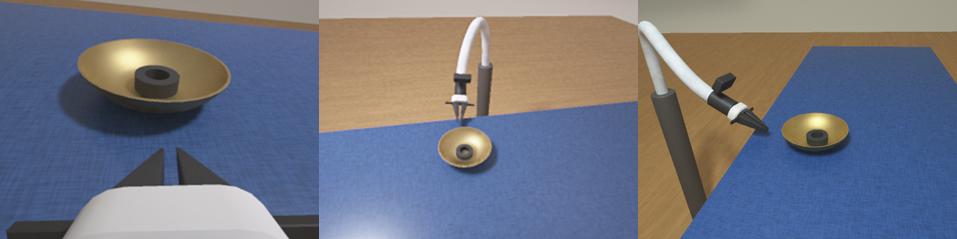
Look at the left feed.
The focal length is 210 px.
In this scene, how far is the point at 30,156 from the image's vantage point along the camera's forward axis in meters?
0.177

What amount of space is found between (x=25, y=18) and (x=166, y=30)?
32.5 cm

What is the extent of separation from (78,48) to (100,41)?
5.4 centimetres

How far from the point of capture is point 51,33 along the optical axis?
425 millimetres

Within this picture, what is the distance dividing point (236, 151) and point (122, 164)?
10.8 centimetres

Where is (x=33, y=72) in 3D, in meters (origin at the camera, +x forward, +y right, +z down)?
(0.290, -0.168, -0.062)

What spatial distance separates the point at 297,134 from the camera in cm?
23.5

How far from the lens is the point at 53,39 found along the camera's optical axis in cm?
40.0

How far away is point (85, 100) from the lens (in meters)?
0.250

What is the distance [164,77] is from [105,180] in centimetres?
16.7

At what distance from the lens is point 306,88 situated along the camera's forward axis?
33.4 cm

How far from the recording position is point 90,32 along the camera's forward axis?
45.4 cm

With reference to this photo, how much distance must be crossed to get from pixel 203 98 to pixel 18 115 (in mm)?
183

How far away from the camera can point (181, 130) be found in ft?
0.730

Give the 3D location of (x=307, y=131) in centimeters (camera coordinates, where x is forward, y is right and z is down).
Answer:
(24.1, 17.1, 1.4)

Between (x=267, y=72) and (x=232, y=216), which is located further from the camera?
(x=267, y=72)

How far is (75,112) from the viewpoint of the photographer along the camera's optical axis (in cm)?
22.9

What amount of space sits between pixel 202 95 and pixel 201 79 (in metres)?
0.039

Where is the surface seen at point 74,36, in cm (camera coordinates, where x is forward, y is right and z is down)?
(42.1, -16.5, -16.1)
